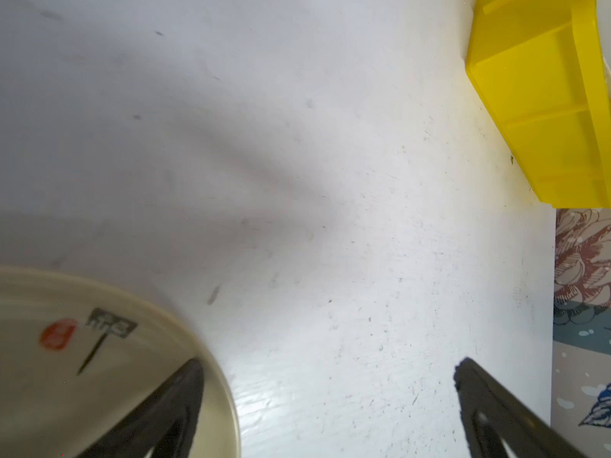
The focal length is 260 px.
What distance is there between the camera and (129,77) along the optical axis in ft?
0.331

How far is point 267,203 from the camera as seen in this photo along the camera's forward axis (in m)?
0.133

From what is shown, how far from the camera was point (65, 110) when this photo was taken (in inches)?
3.62

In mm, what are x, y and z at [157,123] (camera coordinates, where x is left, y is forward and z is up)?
(57, 106, 39)

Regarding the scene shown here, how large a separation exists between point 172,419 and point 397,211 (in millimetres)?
169

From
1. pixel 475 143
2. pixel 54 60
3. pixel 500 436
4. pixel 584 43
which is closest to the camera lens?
pixel 500 436

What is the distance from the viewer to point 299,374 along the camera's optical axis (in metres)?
0.145

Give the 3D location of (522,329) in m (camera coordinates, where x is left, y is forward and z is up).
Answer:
(-0.334, 0.373, -0.144)

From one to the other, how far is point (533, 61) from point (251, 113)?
0.268 meters

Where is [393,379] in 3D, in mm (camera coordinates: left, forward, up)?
(-66, 192, -105)

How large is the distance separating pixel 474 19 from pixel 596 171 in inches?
9.71

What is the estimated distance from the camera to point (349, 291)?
16.6 centimetres

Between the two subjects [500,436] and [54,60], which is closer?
[500,436]

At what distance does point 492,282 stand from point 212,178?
13.29 inches

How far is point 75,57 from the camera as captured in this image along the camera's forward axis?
3.66 inches

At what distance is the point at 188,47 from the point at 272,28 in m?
0.045

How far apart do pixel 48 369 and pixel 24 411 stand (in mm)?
11

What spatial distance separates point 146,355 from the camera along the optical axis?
0.103 metres

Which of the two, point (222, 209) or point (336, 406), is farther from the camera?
point (336, 406)

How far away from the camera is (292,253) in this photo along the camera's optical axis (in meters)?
0.141

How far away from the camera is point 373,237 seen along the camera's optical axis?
0.585 ft

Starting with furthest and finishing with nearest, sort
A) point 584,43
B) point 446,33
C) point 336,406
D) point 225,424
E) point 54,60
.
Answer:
point 446,33 > point 584,43 > point 336,406 > point 225,424 > point 54,60
